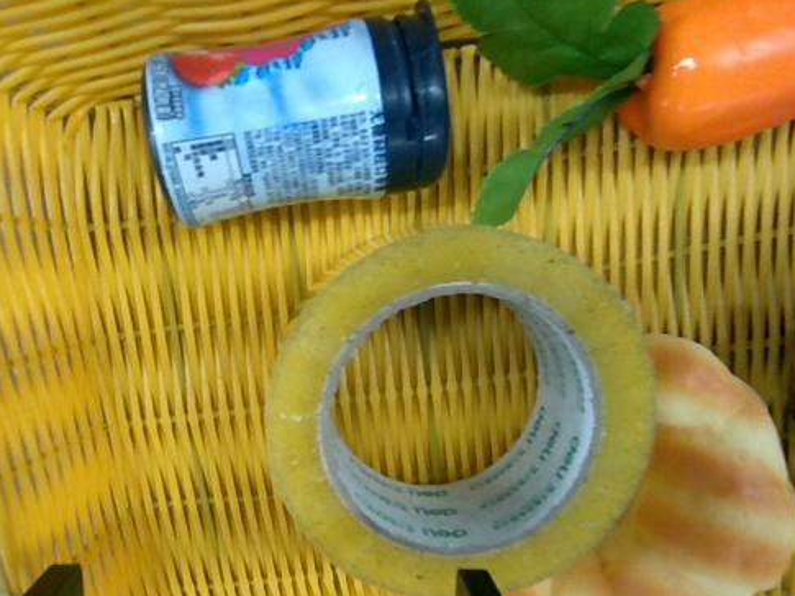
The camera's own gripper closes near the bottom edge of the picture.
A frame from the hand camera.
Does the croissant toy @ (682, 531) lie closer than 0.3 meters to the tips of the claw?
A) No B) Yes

B) Yes

